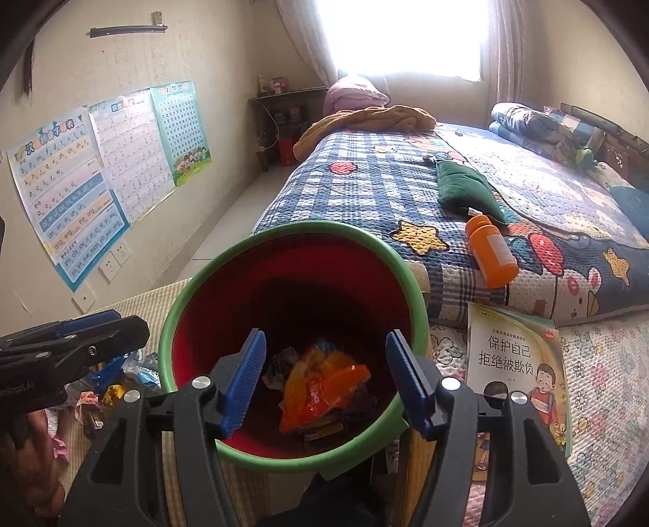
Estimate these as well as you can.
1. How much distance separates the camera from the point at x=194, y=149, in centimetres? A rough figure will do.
120 cm
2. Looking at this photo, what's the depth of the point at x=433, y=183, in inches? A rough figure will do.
23 in
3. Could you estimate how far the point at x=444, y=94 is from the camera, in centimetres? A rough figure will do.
179 cm
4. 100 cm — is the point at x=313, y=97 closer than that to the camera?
no
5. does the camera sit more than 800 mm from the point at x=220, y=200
yes
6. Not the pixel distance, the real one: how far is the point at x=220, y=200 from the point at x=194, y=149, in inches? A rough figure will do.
16 in
